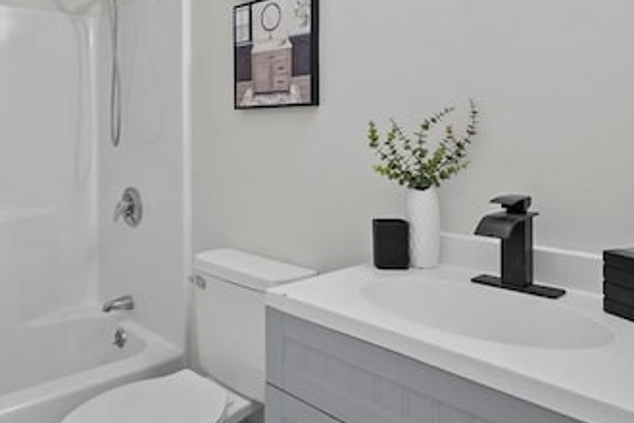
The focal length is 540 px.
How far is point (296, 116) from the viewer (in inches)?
68.2

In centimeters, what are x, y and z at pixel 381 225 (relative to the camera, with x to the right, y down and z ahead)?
(15, 3, 143)

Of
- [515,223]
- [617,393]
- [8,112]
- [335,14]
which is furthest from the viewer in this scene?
[8,112]

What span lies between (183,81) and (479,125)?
46.5 inches

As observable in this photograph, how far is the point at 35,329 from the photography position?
2.37m

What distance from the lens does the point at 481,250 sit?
55.0 inches

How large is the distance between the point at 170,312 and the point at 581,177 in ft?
5.13

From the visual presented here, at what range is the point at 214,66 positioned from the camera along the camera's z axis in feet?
6.43

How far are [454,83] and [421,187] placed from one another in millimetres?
270

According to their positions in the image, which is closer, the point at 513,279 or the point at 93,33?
the point at 513,279

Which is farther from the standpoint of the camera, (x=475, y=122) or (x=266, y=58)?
(x=266, y=58)

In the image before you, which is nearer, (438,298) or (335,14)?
(438,298)

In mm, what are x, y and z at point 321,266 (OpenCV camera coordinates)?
(3, 159, 1724)

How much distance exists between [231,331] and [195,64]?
1.01 m

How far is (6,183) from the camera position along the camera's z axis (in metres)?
2.29

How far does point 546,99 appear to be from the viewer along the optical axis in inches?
49.8

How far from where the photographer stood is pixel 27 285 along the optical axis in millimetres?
2387

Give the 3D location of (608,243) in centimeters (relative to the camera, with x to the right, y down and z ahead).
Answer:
(57, 5, 123)

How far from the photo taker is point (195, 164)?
2.11 metres

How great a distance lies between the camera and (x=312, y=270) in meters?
1.72

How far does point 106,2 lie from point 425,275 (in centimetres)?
204

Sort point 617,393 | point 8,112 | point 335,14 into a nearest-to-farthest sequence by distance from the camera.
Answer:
point 617,393 → point 335,14 → point 8,112

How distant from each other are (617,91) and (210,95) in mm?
1299
